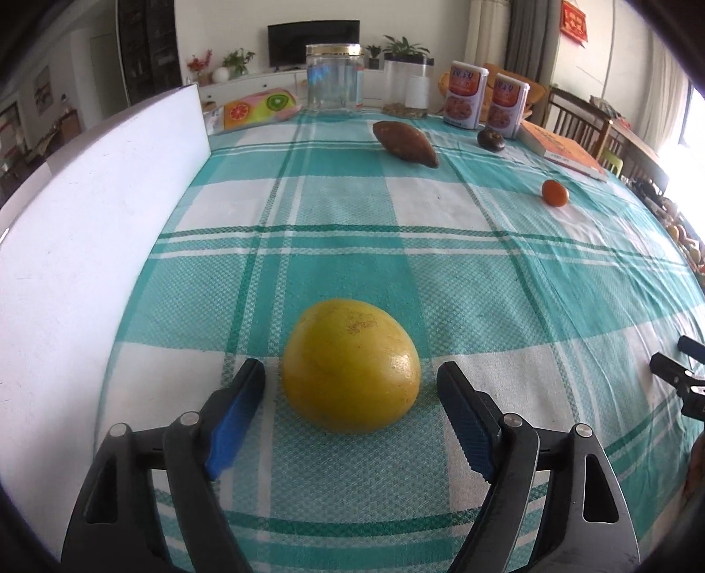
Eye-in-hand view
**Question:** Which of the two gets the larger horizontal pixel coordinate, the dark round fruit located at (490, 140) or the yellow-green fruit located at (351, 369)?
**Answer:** the dark round fruit

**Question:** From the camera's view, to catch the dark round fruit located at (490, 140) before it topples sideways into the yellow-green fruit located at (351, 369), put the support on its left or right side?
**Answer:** left

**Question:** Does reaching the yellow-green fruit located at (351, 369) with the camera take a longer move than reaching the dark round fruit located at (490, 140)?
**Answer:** no

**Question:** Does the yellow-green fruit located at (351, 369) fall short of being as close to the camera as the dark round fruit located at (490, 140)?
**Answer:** no

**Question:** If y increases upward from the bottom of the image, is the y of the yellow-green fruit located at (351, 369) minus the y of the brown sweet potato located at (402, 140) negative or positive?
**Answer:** negative

